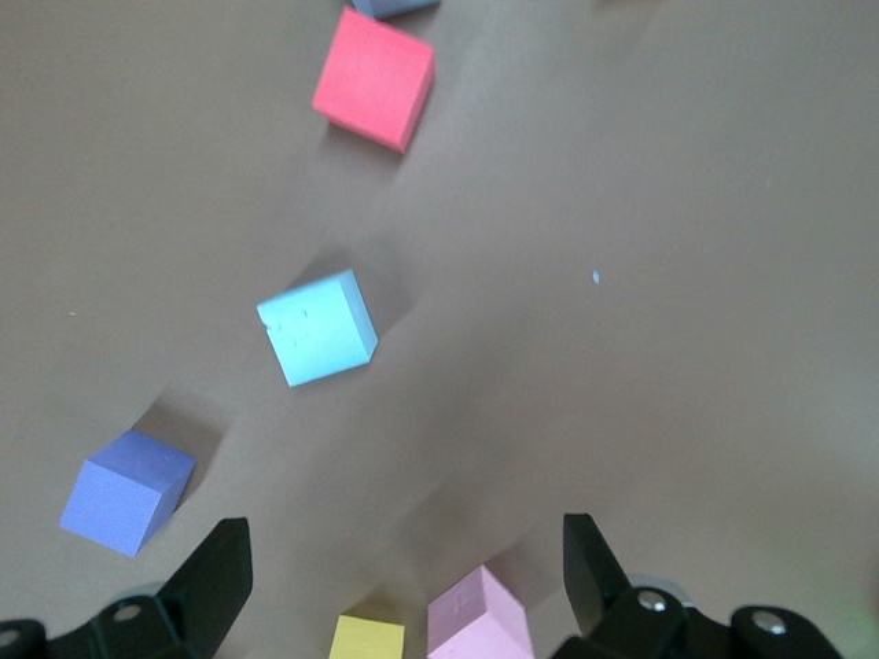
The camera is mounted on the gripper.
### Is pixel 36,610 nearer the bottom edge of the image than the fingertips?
yes

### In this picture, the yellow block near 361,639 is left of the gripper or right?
left

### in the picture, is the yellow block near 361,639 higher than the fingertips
no

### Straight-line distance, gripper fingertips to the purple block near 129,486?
approx. 316 mm

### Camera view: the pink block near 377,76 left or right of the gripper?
left

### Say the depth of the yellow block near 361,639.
approx. 457 mm

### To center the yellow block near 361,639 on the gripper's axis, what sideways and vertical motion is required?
left: 57 mm, down: 239 mm

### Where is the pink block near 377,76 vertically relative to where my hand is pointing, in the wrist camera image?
up: 198 mm

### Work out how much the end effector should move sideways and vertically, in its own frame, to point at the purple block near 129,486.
left: 216 mm, down: 79 mm

